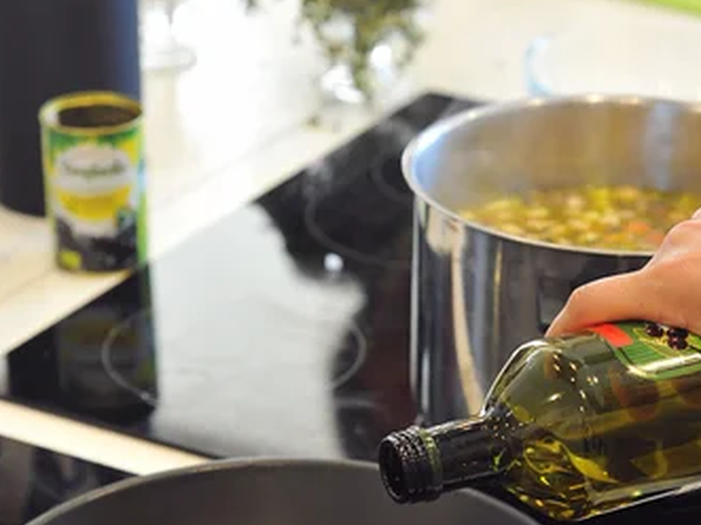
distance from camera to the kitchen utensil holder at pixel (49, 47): 169 cm.
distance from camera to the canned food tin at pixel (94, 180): 164 cm.
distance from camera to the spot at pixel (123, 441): 151 cm.
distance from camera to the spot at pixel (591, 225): 156 cm.
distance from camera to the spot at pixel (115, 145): 162 cm.
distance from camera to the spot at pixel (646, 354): 125 cm.
